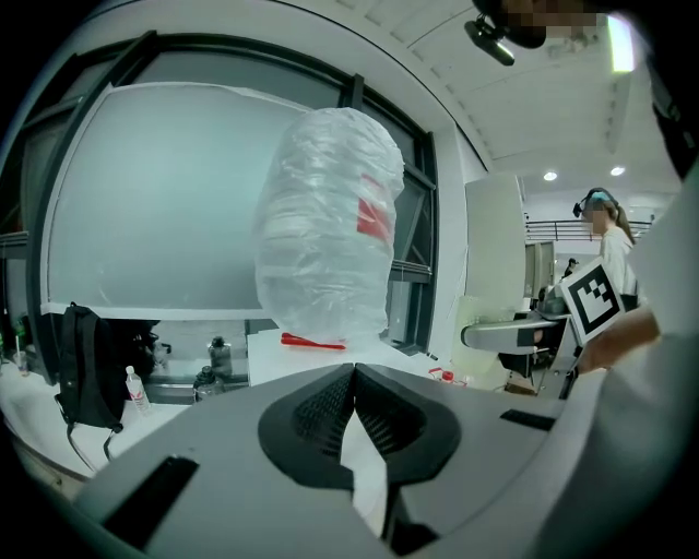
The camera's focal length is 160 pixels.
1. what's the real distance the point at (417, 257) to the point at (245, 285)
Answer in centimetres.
About 132.9cm apart.
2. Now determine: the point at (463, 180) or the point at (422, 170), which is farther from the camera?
I think the point at (422, 170).
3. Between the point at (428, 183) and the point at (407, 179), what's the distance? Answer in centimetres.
Around 20.1cm.
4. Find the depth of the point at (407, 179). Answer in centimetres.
Roughly 119.4cm.
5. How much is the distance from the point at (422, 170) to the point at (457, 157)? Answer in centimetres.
I get 35.7cm.
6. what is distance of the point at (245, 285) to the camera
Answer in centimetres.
The point at (245, 285) sits about 67.8cm away.
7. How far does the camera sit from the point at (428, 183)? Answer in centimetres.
It's 122.4cm away.
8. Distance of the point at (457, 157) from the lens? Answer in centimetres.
It's 110.9cm away.
